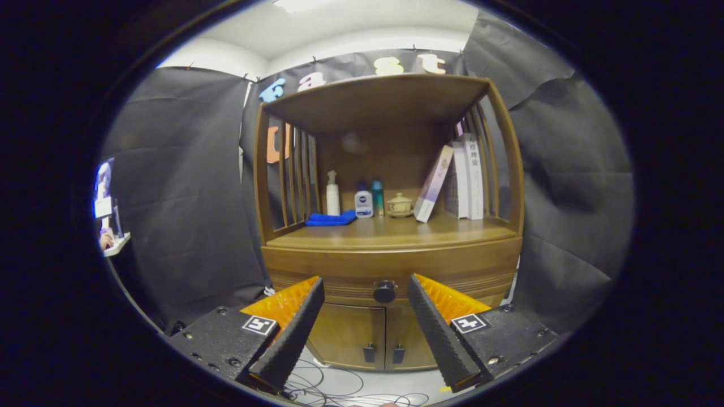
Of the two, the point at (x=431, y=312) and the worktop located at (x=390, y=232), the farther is the worktop located at (x=390, y=232).
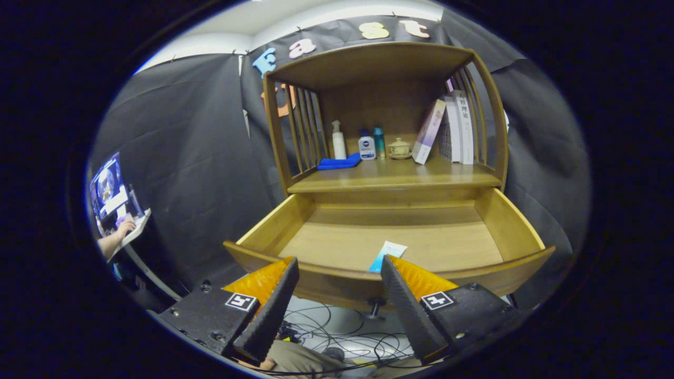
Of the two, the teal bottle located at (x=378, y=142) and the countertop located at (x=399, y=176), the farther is the teal bottle.
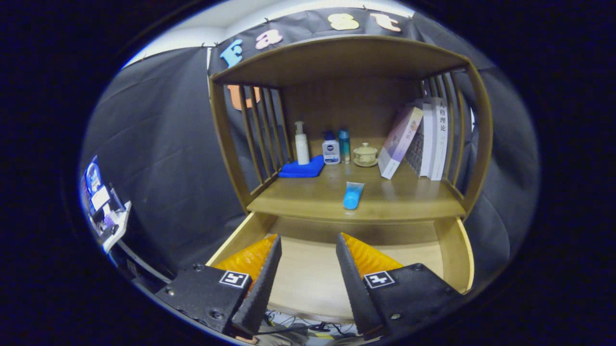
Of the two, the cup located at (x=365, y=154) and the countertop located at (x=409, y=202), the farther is the cup.
